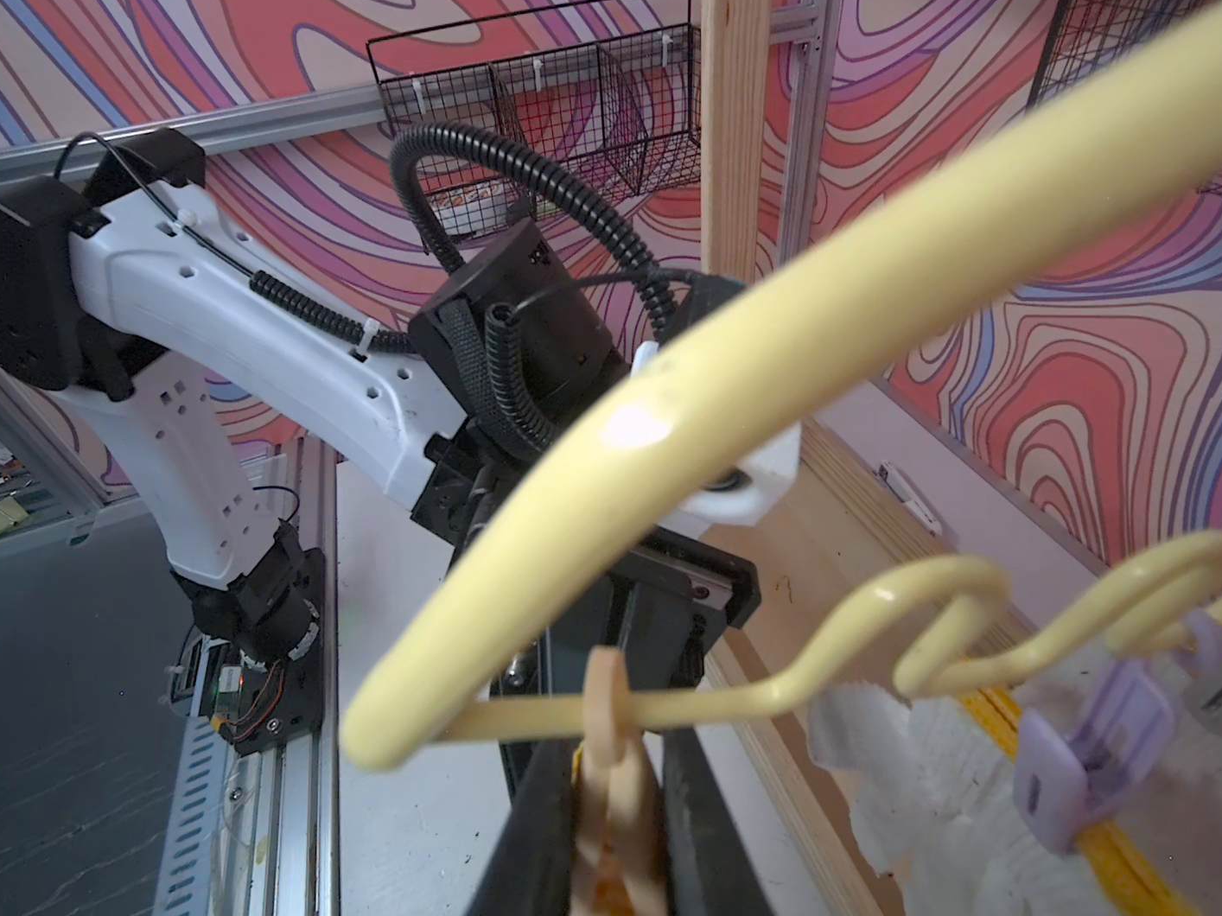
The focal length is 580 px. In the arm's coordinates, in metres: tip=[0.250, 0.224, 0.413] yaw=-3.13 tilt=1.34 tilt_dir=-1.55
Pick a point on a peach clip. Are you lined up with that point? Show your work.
Peach clip: pixel (613, 804)
Going straight down, the gripper lands at: (628, 755)
Error right in the image ≈ -0.001 m
Error up in the image ≈ -0.013 m
Image right, in the arm's axes = (cos(yaw), sin(yaw)) = (cos(-3.13), sin(-3.13)) = (-1.000, -0.012)
Image up, in the arm's axes = (-sin(yaw), cos(yaw)) = (0.012, -1.000)
Move = error right · image right + error up · image up = -0.001 · (-1.000, -0.012) + (-0.013) · (0.012, -1.000) = (0.001, 0.013) m
New position = tip + move = (0.250, 0.224) + (0.001, 0.013) = (0.251, 0.237) m
Distance to move = √(0.001² + 0.013²) = 0.013 m
Lined up (within 0.02 m)? 0.013 < 0.02, so yes
